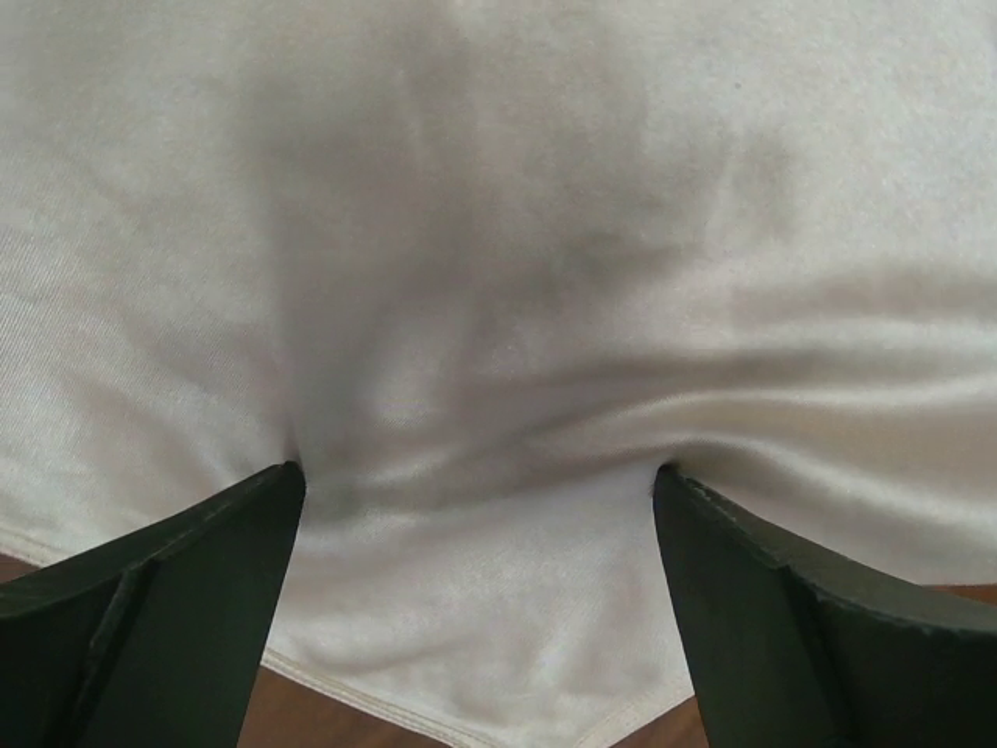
[INFO] hand lateral shift for the cloth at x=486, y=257: Right: 0.004 m.
[INFO] the cloth forward distance from tips along the gripper's axis: 0.018 m.
